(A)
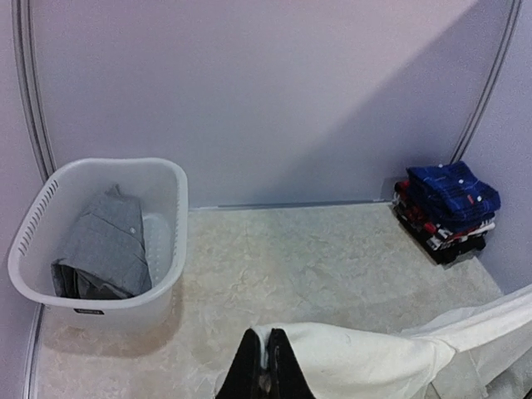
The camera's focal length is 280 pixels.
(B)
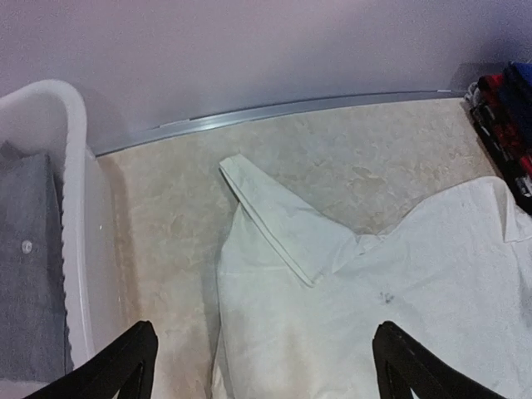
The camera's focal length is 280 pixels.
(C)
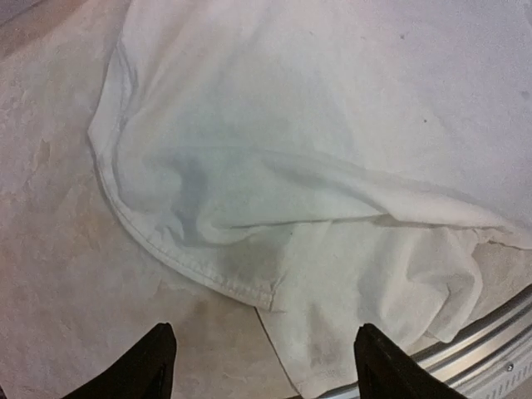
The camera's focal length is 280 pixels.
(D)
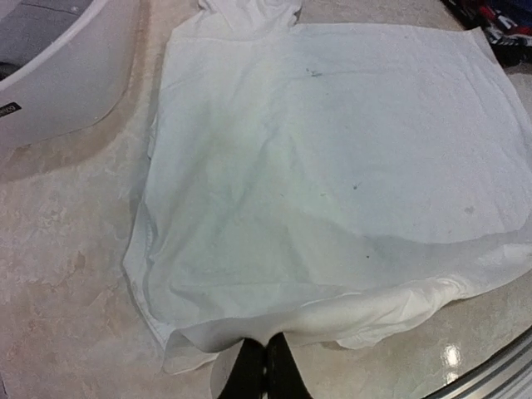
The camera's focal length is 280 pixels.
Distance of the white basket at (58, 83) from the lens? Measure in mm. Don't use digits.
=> Two hundred thirteen millimetres.
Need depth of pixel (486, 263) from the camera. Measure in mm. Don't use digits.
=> Two hundred seventy millimetres.
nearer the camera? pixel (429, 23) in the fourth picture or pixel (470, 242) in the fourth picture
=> Pixel (470, 242) in the fourth picture.
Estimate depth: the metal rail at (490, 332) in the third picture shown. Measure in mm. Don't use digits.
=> One hundred eighty-eight millimetres.
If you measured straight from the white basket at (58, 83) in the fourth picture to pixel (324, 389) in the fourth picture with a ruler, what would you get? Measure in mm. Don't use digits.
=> Four hundred two millimetres.
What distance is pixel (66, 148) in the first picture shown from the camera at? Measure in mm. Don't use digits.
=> Five hundred ten millimetres.
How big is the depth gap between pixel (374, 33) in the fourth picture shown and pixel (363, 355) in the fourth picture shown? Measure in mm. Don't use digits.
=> One hundred thirty-eight millimetres.
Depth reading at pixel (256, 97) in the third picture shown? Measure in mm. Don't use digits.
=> One hundred eighty-one millimetres.
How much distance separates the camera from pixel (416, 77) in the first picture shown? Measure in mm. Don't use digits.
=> Six hundred four millimetres.
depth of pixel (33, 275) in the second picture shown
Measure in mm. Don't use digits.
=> One hundred ninety-nine millimetres.
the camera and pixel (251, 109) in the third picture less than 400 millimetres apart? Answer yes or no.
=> Yes.
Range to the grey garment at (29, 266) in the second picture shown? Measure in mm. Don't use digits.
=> Two hundred millimetres.
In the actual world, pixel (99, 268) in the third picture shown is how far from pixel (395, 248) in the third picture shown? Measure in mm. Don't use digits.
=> Two hundred thirteen millimetres.
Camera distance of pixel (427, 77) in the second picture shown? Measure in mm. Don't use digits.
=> Four hundred twenty millimetres.
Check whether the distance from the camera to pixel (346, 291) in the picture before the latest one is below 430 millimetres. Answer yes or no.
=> Yes.
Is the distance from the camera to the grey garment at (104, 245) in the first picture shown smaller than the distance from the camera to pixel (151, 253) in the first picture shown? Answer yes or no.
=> Yes.
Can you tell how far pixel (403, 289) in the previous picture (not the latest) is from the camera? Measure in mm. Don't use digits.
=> One hundred eighty-three millimetres.
